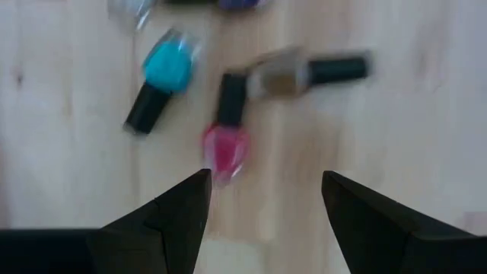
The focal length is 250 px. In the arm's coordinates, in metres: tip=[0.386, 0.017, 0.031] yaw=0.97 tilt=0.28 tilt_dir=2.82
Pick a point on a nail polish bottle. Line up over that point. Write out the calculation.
Nail polish bottle: pixel (225, 137)
Going straight down, the gripper lands at: (265, 162)
Error right in the picture ≈ -0.023 m
Error up in the picture ≈ 0.016 m
Picture right, in the arm's axes = (cos(yaw), sin(yaw)) = (cos(0.97), sin(0.97)) = (0.565, 0.825)
Picture up, in the arm's axes = (-sin(yaw), cos(yaw)) = (-0.825, 0.565)
Move = error right × picture right + error up × picture up = -0.023 × (0.565, 0.825) + 0.016 × (-0.825, 0.565) = (-0.026, -0.010) m
Target = tip + move = (0.386, 0.017) + (-0.026, -0.010) = (0.360, 0.007) m
Distance to move = √((-0.026)² + (-0.010)²) = 0.028 m
Lined up already (within 0.02 m)? 0.028 ≥ 0.02, so no
